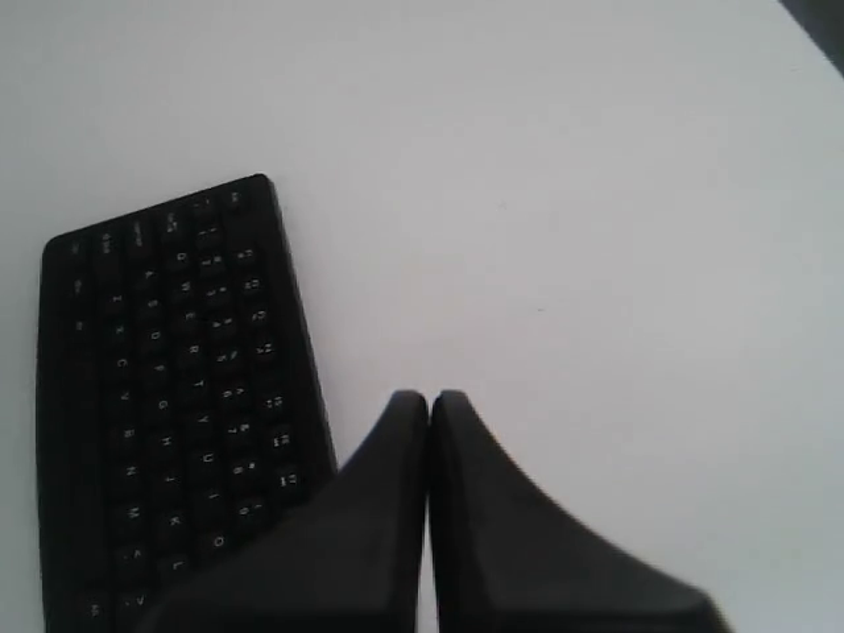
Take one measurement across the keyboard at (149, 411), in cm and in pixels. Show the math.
Physical size ≈ 14.3 cm
Endpoints: (37, 436), (316, 376)
Size in the image = sqrt((316 - 37)^2 + (436 - 376)^2) = 285 px
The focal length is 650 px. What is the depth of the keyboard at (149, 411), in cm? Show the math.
Depth = focal length * physical size / size in the image = 650 * 14.3 / 285 = 32.6 cm
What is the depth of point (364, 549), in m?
0.065
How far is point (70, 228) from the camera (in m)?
0.396
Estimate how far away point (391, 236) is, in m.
0.373
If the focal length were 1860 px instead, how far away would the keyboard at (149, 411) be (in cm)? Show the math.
Depth = focal length * physical size / size in the image = 1860 * 14.3 / 285 = 93.3 cm
